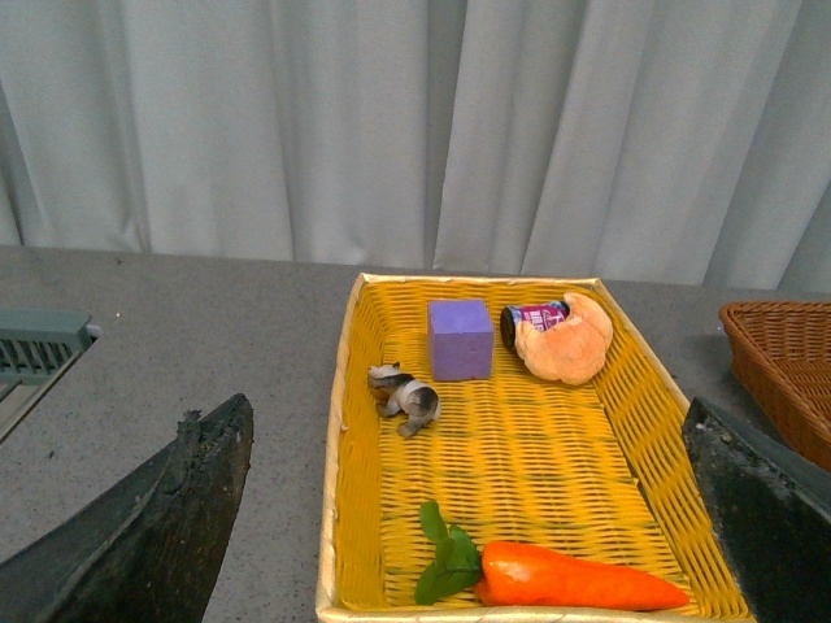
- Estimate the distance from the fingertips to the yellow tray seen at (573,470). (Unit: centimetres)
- It measures 37.1 centimetres.
